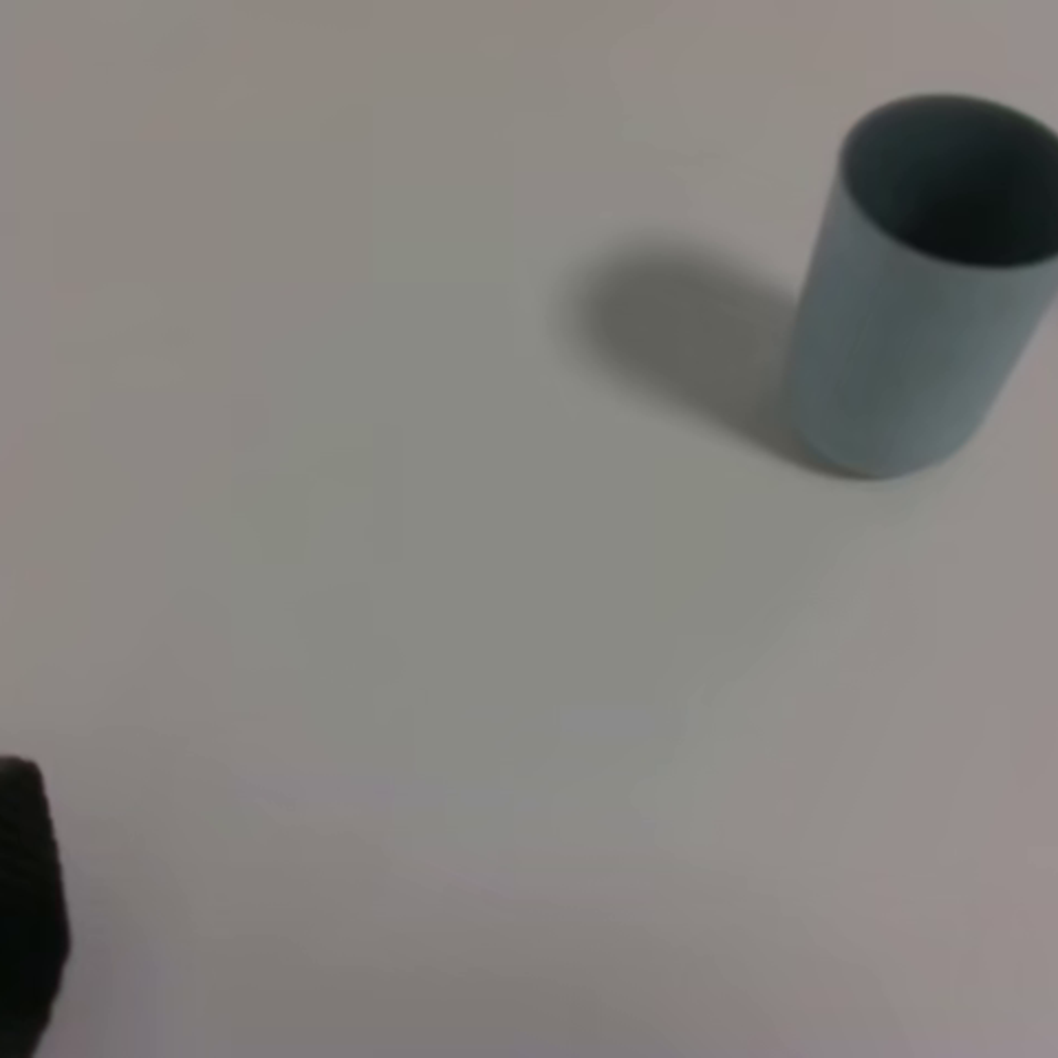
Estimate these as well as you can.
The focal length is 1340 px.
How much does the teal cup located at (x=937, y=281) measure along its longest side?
10.3cm
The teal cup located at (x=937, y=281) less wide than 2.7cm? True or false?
false
